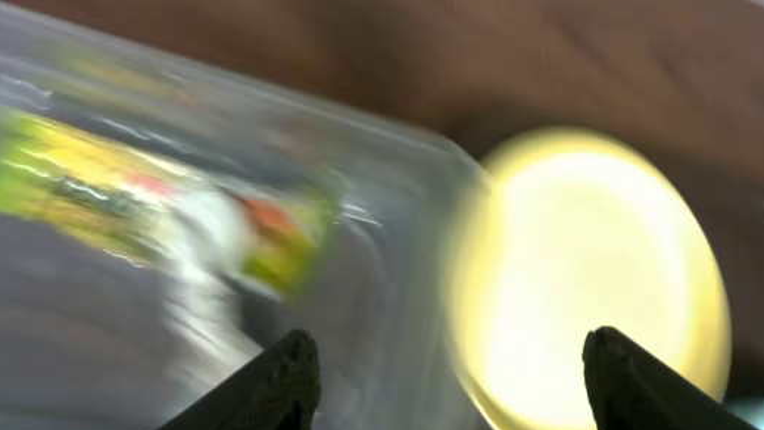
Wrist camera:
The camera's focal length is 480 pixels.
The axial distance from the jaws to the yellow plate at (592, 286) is 16.4 cm.
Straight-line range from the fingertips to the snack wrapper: 17.1 cm.
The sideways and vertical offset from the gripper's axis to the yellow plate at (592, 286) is 8.8 cm right and 11.2 cm down.
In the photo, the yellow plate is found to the right of the gripper.
